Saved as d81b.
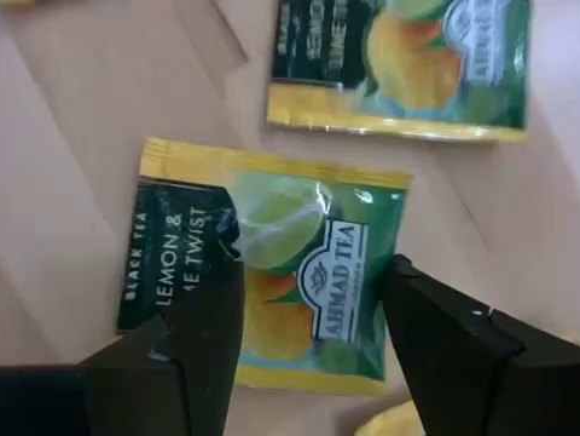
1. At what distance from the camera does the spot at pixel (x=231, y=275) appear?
9.6 centimetres
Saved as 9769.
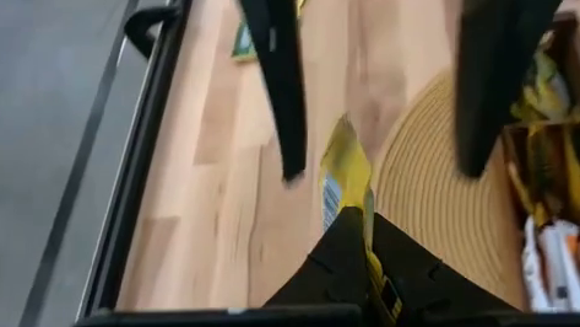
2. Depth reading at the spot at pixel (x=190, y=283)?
36.1 centimetres
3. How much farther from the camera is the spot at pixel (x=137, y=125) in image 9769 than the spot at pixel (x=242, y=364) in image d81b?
34.1 centimetres
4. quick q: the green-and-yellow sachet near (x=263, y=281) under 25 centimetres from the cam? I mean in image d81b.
Yep
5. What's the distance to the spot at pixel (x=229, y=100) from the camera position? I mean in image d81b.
11.2 centimetres
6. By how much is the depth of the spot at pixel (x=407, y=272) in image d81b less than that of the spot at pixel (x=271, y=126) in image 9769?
30.4 centimetres
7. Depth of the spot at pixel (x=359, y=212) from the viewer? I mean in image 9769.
10.1 centimetres
